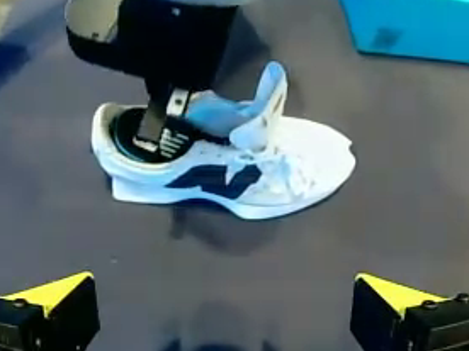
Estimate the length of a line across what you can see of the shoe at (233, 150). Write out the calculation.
True size ≈ 26.2 cm
Edge pixels: (110, 179), (328, 128)
Size in the image = √((328 − 110)² + (179 − 128)²) = 224 px
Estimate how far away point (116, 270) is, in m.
0.38
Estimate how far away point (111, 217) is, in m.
0.40
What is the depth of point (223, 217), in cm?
40.8
